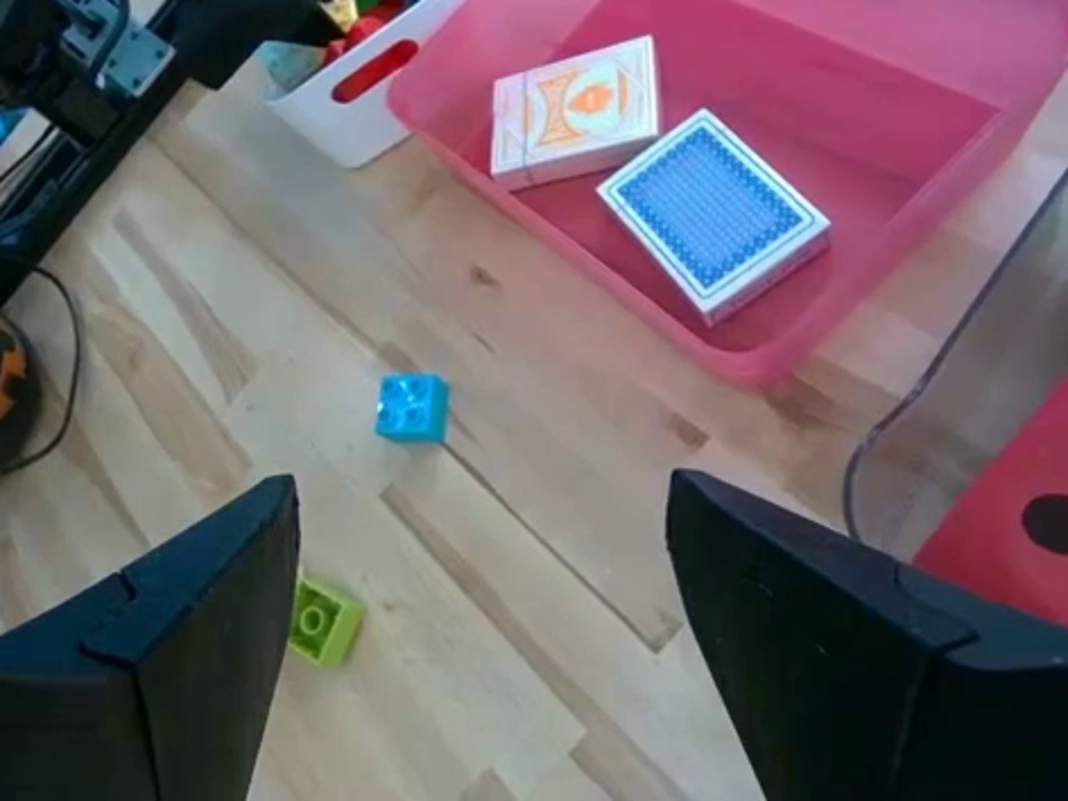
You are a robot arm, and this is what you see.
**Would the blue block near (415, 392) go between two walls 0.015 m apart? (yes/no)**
No.

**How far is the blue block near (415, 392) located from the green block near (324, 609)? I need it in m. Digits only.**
0.119

